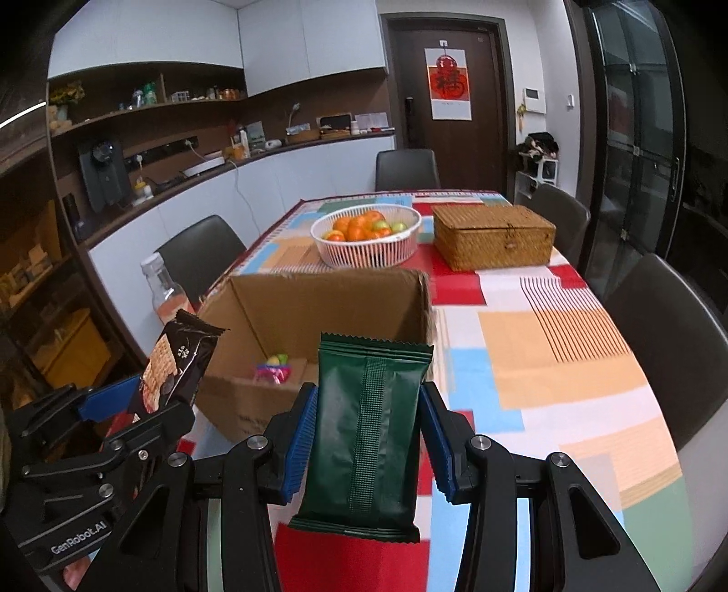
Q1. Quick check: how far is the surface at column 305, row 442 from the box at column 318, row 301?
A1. 0.232 m

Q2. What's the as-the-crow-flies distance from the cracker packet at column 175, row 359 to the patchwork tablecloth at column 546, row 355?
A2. 0.427 m

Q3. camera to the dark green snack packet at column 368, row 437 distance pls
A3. 0.106 m

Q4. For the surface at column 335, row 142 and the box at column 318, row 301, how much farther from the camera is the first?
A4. 1.388 m

